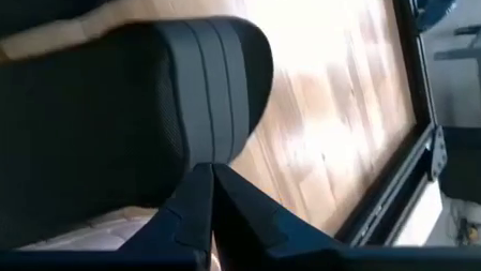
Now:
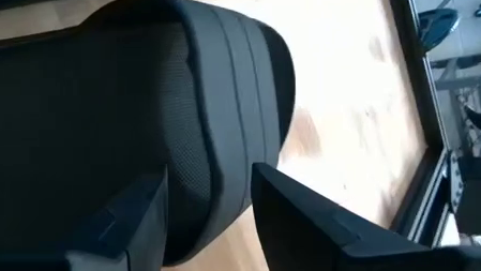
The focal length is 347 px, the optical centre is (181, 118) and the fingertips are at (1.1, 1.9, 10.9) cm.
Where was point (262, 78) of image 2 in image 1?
[234, 76]
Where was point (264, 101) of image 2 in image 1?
[234, 95]
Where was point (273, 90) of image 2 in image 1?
[245, 83]
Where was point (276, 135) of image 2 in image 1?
[246, 121]
